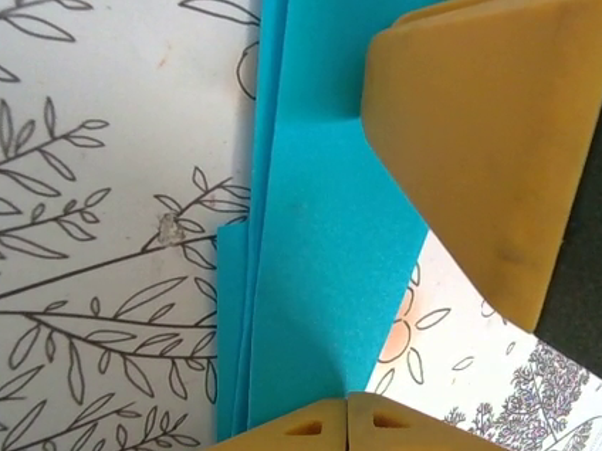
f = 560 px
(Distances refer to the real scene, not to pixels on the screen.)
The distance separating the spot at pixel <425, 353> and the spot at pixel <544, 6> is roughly 0.082 meters.
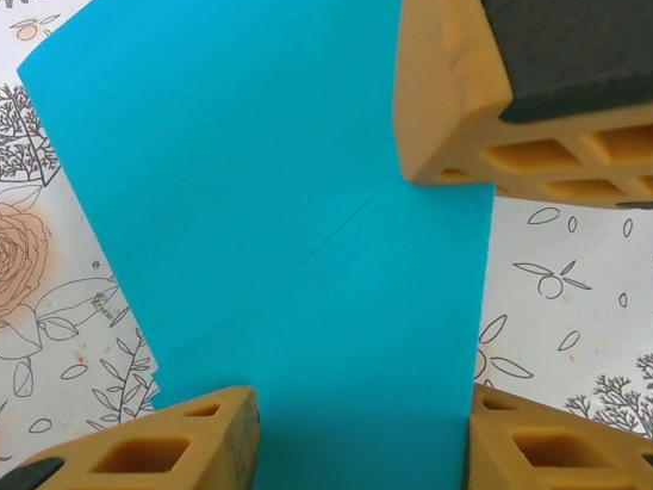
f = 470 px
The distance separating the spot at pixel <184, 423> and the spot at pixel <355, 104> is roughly 0.072 meters.
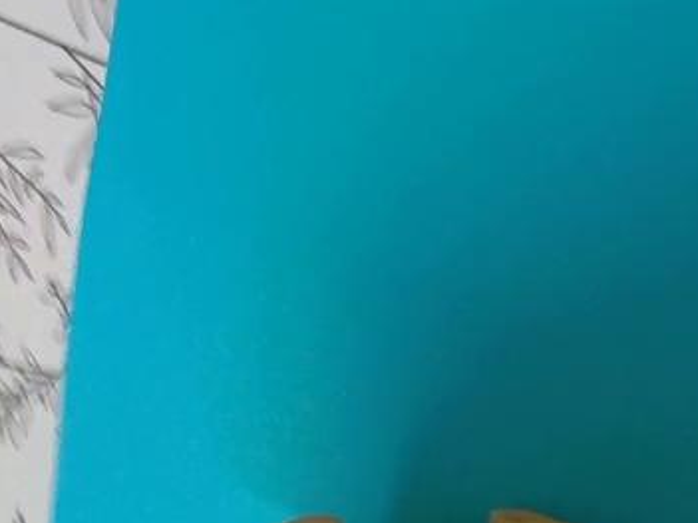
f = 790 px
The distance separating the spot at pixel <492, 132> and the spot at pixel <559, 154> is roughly 0.008 meters.
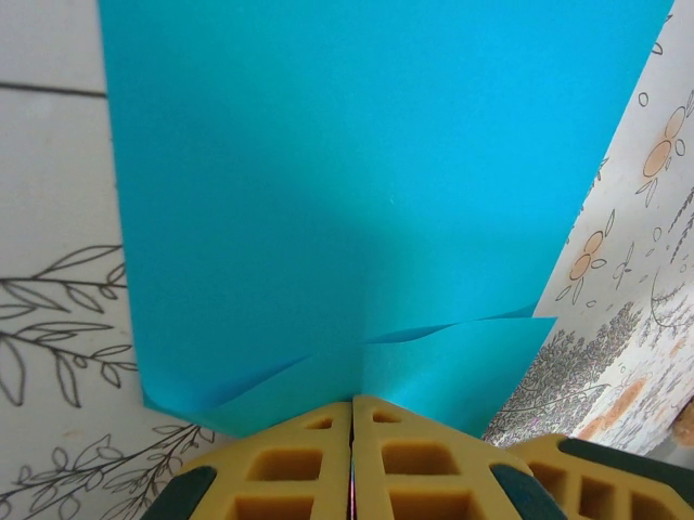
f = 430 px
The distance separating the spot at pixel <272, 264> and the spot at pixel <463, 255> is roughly 0.044 meters.
